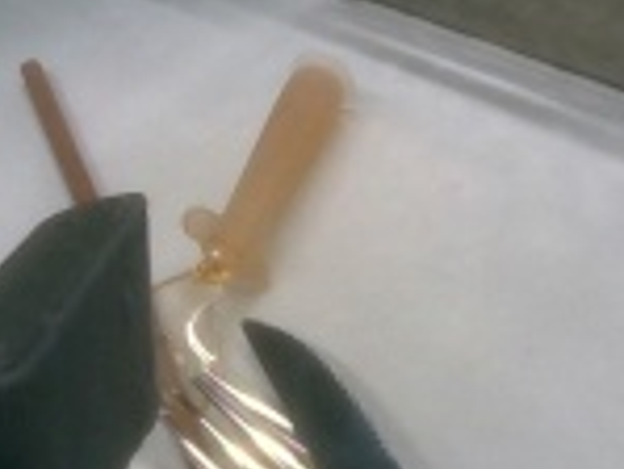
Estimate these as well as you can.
Quick one: depth of the spot at column 257, row 433?
The picture puts the spot at column 257, row 433 at a depth of 8.1 in.
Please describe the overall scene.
An object with a thick tan handle and shiny, curved metal parts lies on a white surface, partly hidden by dark gripper fingers. A thin brown stick-like item extends from behind the left finger. The image is somewhat blurry.
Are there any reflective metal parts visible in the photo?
Yes, shiny metal parts are visible between the gripper fingers.
Give the depth of the surface at column 106, row 6 relative to the camera.
Measured from the camera, the surface at column 106, row 6 is 14.5 in away.
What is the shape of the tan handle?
The tan handle is elongated and roughly cylindrical, with a rounded end.
